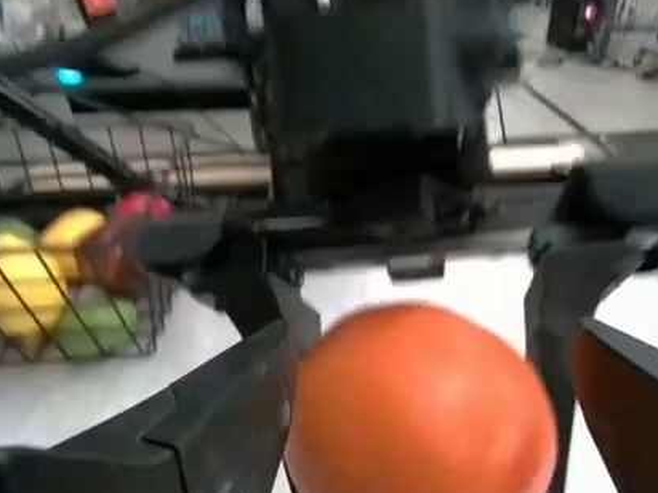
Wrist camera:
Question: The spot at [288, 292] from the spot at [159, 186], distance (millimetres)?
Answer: approximately 437 millimetres

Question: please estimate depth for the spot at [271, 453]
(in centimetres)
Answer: approximately 9.6 centimetres

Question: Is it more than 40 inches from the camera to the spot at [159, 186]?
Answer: no

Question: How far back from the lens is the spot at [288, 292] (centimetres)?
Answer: approximately 17.5 centimetres

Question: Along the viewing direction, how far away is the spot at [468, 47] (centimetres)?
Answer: approximately 12.4 centimetres

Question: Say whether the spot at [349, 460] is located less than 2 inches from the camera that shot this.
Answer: no

